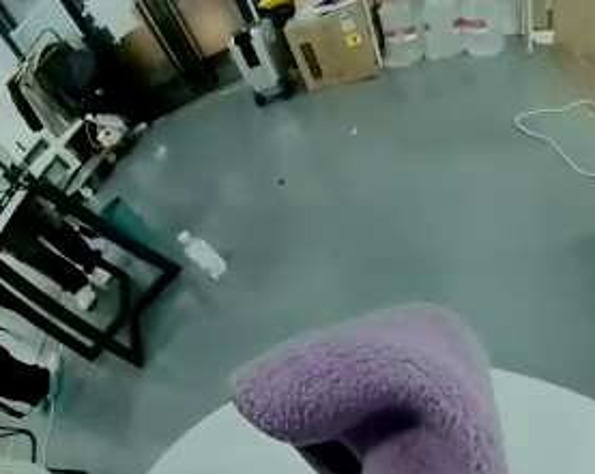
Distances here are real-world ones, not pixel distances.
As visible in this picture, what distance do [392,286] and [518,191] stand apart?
60.0 centimetres

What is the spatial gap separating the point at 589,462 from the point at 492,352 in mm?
744

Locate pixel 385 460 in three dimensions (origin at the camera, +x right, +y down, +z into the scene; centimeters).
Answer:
(1.8, 5.4, 6.5)

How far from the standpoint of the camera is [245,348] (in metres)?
1.142

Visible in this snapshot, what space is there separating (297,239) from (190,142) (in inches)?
73.43

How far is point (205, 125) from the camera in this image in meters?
2.962

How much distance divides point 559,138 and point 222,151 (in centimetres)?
198.2

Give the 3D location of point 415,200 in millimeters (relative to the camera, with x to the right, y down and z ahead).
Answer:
(434, -155, 1226)

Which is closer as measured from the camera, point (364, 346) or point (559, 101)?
point (364, 346)

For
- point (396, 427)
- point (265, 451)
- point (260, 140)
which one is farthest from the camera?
point (260, 140)

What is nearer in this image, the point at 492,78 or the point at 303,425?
the point at 303,425

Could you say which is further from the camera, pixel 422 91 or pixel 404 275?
pixel 422 91

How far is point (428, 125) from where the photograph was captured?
5.112 ft

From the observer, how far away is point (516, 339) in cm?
69.3

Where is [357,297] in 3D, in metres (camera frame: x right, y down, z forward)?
(0.188, 0.190, 1.048)

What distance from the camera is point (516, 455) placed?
10.7 centimetres

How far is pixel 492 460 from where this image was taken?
49 mm

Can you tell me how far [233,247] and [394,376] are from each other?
4.991ft

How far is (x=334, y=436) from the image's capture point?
0.247 ft

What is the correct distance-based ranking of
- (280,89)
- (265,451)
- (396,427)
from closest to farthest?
(396,427) → (265,451) → (280,89)

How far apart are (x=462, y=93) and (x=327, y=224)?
110.5 cm

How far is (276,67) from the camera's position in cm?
241.4

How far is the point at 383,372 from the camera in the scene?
7.1 centimetres
